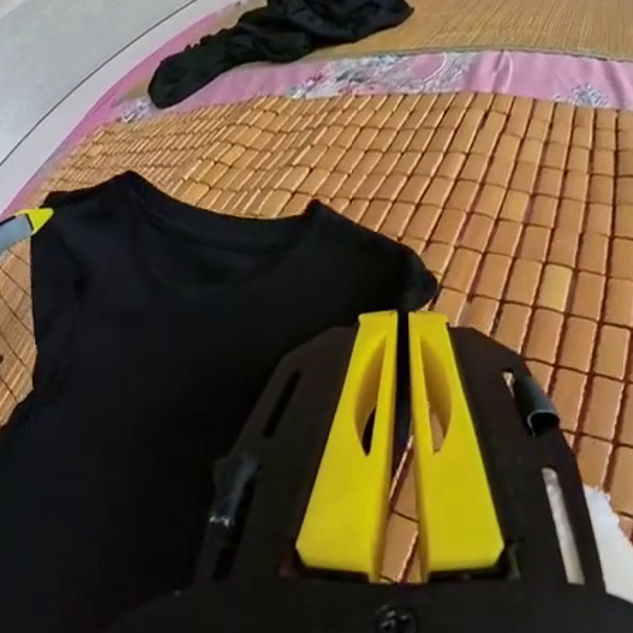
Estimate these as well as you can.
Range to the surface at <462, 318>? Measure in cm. 31.9 centimeters
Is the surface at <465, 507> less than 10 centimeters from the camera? yes
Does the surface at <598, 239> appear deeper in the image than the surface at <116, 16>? no
